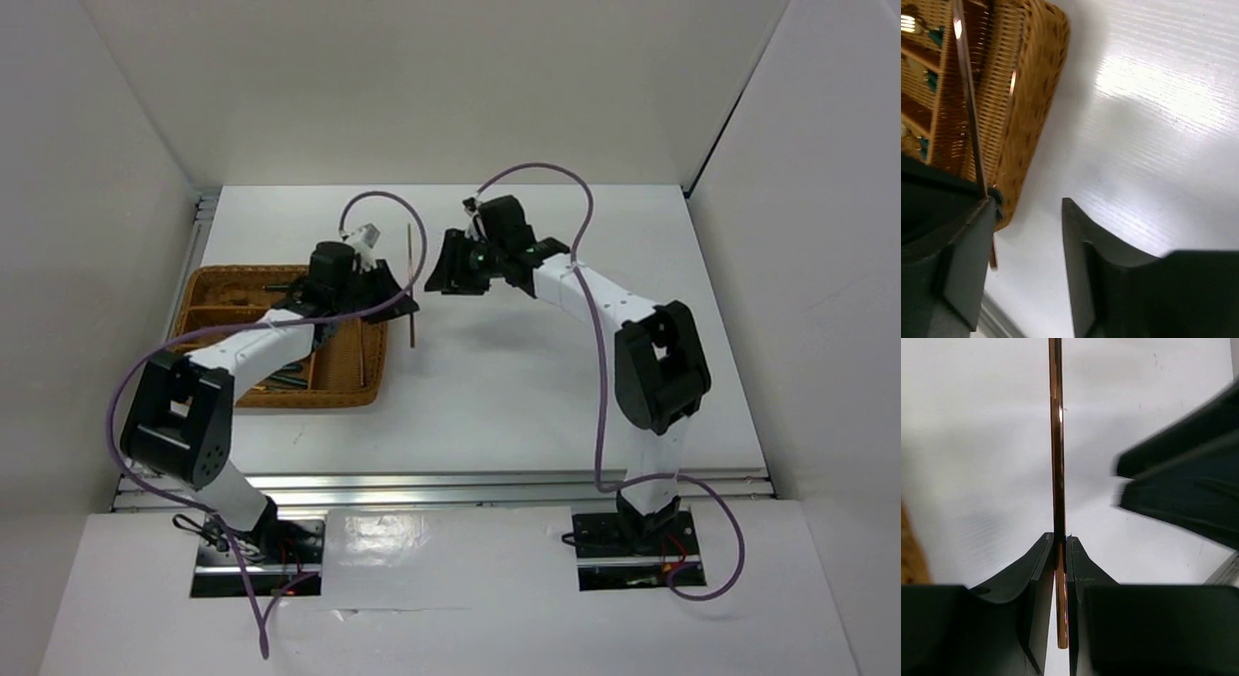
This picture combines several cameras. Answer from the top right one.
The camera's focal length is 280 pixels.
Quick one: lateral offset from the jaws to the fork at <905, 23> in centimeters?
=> left by 20.4
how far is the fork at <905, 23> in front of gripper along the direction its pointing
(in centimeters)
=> 36.4
